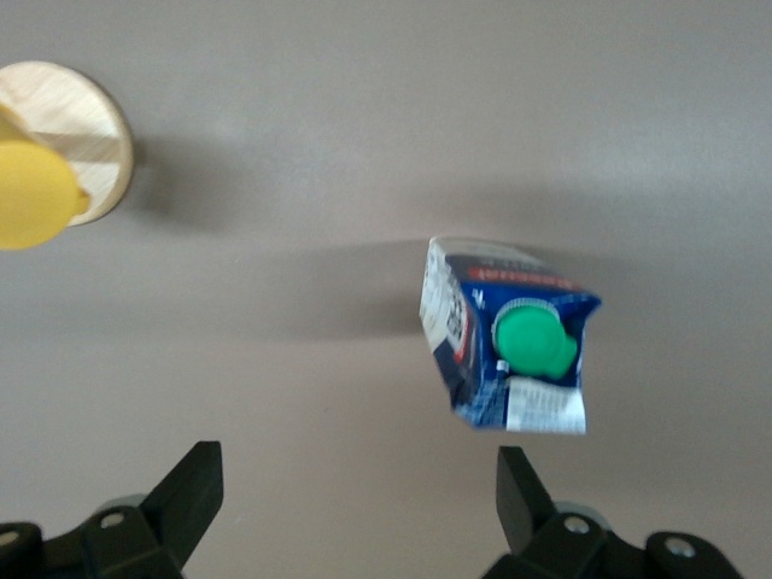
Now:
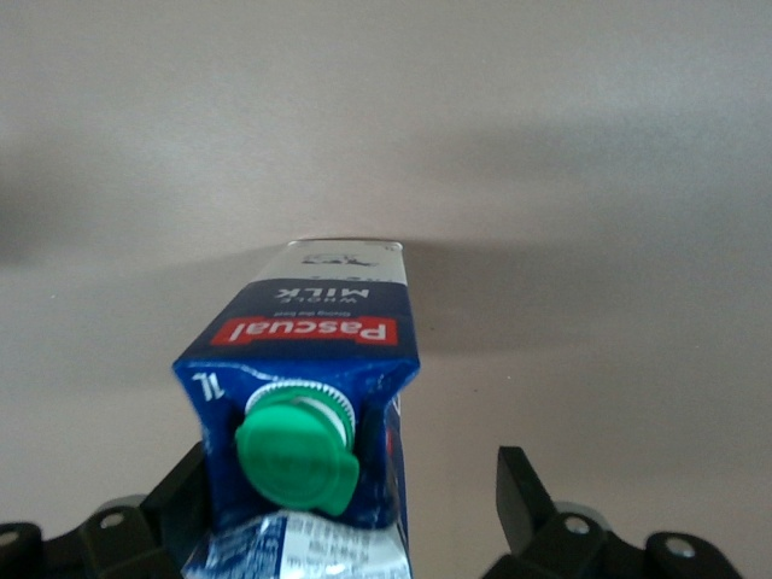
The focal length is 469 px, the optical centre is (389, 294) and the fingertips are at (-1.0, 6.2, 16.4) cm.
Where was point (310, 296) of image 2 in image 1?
[506, 267]
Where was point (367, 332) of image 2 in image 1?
[560, 283]
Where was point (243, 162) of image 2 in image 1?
[406, 174]
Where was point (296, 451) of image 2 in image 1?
[539, 337]
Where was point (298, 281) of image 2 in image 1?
[487, 257]
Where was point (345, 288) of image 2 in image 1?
[521, 264]
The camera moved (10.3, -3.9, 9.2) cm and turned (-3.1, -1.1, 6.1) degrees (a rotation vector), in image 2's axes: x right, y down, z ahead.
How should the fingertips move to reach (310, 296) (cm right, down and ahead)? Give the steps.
Match in image 1: (506, 267)
Lens distortion: small
Without the rotation = (506, 267) rotated by (3.1, 1.1, -6.1) degrees = (511, 228)
Parallax in x = 511 - 310 = 201 px
Pixels from centre = 511 - 389 = 122 px
Depth = (focal length · move right - pixels from centre · move ahead) / parallax = (469 · 10.3 - 122 · 9.2) / 201 = (4830.7 - 1122.4) / 201 = 3708.3 / 201 = 18.4 cm
Right of the camera = (x - centre x) · depth / focal length = (310 - 389) · 18.4 / 469 = -3.1 cm
Down from the camera = (y - centre y) · depth / focal length = (296 - 294) · 18.4 / 469 = 0.1 cm
Offset = (right, down, depth) - fingertips = (-3.1, 0.1, 18.4) - (-1.0, 6.2, 16.4) = (-2.1, -6.1, 2.0) cm
Between the fingers? no
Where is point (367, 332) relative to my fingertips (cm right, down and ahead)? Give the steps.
Match in image 1: (560, 283)
Lens distortion: small
Without the rotation = (560, 283) rotated by (3.1, 1.1, -6.1) degrees = (567, 239)
Parallax in x = 567 - 367 = 200 px
Pixels from centre = 567 - 389 = 178 px
Depth = (focal length · move right - pixels from centre · move ahead) / parallax = (469 · 10.3 - 178 · 9.2) / 200 = (4830.7 - 1637.6) / 200 = 3193.1 / 200 = 16.0 cm
Right of the camera = (x - centre x) · depth / focal length = (367 - 389) · 16.0 / 469 = -0.8 cm
Down from the camera = (y - centre y) · depth / focal length = (332 - 294) · 16.0 / 469 = 1.3 cm
Offset = (right, down, depth) - fingertips = (-0.8, 1.3, 16.0) - (-1.0, 6.2, 16.4) = (0.2, -4.9, -0.4) cm
Between the fingers? no
